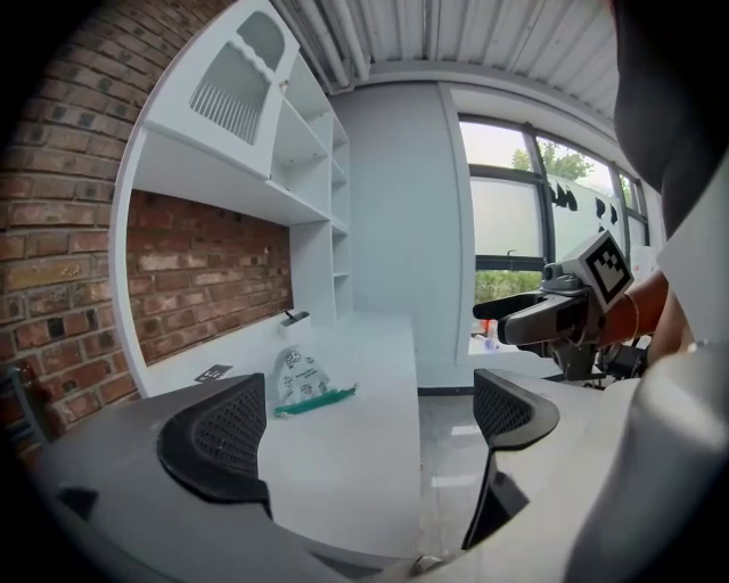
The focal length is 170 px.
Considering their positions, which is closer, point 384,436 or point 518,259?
point 384,436

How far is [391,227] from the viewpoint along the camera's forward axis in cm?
110.5

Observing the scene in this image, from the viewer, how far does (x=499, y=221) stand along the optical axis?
1241 mm

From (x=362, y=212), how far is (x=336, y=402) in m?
1.10

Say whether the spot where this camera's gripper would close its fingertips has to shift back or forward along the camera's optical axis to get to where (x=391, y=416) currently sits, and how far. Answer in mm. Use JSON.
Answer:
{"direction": "forward", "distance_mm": 178}

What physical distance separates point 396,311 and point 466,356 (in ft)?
2.16

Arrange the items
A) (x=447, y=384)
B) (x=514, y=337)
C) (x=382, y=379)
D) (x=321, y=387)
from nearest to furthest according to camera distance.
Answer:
(x=514, y=337) → (x=321, y=387) → (x=382, y=379) → (x=447, y=384)

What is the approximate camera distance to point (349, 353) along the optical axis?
0.55 meters

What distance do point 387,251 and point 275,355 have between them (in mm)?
891

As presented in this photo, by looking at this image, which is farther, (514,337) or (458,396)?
(458,396)

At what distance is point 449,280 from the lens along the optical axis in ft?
3.65

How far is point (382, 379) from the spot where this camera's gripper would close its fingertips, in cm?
34.6

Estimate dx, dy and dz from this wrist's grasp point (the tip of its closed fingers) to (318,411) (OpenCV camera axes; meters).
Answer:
(-0.110, 0.190, 0.188)

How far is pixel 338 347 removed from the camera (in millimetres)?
595

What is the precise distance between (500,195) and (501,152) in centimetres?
50.4

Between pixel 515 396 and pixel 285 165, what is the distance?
106.5 centimetres

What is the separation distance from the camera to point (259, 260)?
2.359ft

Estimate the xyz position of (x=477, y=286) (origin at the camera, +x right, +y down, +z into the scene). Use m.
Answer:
(0.944, -0.035, 1.361)

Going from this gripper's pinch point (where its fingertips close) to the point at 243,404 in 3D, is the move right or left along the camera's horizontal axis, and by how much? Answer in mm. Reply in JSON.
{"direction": "left", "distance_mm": 77}

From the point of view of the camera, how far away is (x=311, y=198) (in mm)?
733

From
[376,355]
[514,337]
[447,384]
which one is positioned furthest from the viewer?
[447,384]

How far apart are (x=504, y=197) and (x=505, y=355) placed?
1361 millimetres

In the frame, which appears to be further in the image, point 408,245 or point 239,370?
point 408,245

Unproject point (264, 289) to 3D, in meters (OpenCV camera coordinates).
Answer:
(-0.500, -0.003, 0.758)

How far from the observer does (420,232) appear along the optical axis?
109.2cm

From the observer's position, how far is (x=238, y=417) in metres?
0.07

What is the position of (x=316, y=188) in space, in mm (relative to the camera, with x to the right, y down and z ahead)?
(-248, -479, 724)
